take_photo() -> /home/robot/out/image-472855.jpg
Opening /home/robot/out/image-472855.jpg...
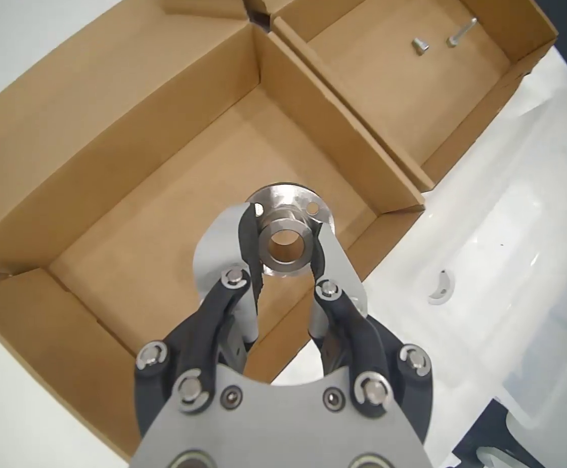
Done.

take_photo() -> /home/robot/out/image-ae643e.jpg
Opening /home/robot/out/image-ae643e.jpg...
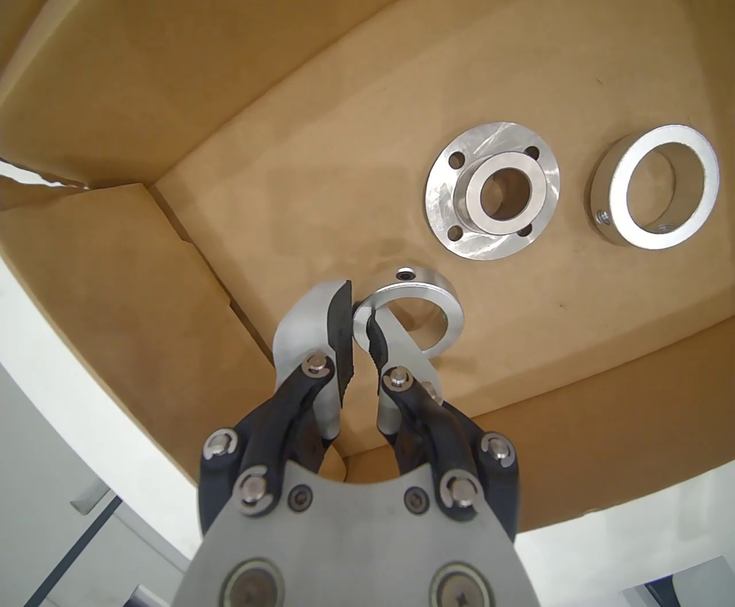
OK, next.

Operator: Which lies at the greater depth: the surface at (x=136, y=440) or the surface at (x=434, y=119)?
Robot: the surface at (x=136, y=440)
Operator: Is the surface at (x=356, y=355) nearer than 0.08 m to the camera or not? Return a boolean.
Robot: false
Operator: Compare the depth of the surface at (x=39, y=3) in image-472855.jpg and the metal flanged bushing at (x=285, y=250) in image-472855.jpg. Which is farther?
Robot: the surface at (x=39, y=3) in image-472855.jpg
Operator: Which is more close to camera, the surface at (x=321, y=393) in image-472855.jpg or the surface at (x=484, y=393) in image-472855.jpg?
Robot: the surface at (x=321, y=393) in image-472855.jpg
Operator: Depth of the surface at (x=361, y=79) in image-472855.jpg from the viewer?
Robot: roughly 0.284 m
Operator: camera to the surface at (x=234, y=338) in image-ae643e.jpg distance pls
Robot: roughly 0.144 m
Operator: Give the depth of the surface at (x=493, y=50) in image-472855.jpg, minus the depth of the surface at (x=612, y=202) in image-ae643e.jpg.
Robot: 0.213 m
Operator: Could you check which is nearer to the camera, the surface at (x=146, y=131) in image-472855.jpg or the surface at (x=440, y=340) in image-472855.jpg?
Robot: the surface at (x=146, y=131) in image-472855.jpg
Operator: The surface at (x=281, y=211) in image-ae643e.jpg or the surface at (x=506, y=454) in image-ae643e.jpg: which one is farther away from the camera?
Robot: the surface at (x=281, y=211) in image-ae643e.jpg
